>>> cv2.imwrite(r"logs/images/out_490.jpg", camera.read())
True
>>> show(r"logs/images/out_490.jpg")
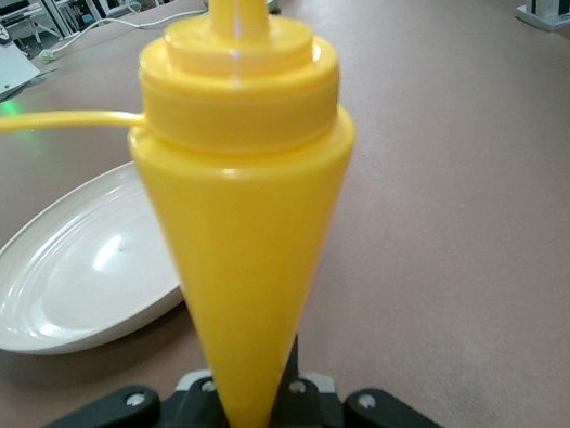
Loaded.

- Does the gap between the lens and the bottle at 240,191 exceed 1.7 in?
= Yes.
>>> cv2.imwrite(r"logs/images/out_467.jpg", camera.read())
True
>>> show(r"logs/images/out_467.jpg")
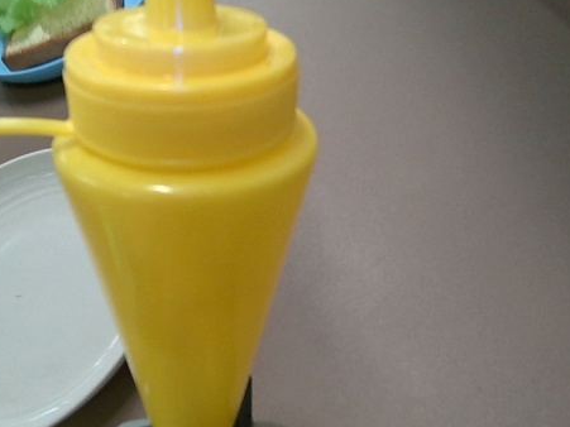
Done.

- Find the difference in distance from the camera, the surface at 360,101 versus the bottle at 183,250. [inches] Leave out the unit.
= 10.4
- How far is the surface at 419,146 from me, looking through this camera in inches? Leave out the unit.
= 12.0
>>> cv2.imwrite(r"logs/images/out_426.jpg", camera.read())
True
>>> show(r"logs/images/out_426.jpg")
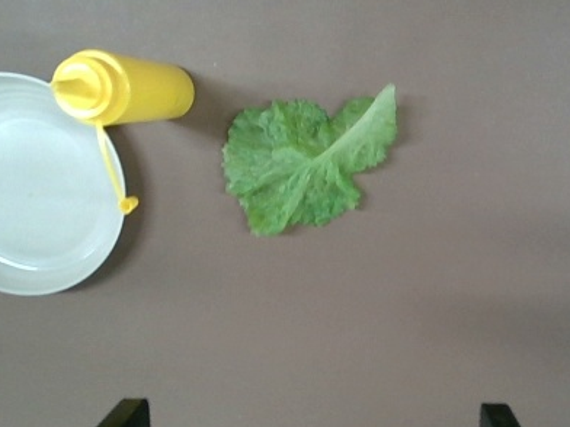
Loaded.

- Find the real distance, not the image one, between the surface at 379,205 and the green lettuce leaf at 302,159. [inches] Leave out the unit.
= 3.2
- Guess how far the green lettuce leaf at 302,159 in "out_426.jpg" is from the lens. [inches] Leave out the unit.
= 18.8
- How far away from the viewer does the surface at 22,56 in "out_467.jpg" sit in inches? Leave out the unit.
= 16.7
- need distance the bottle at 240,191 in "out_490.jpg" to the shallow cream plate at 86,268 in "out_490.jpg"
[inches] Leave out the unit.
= 10.8
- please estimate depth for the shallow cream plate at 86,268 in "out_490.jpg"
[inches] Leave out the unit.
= 11.9
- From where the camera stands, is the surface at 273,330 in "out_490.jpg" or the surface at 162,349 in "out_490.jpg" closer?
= surface at 273,330 in "out_490.jpg"
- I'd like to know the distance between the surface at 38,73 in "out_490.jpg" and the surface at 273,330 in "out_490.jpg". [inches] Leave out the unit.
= 46.0
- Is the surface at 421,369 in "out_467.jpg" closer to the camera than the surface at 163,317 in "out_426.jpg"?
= Yes.
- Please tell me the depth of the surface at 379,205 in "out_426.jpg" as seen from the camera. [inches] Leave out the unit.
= 19.5
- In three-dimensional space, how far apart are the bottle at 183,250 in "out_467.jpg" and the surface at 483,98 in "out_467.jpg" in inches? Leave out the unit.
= 11.6
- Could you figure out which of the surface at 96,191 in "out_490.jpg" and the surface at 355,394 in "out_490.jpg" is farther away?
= surface at 96,191 in "out_490.jpg"
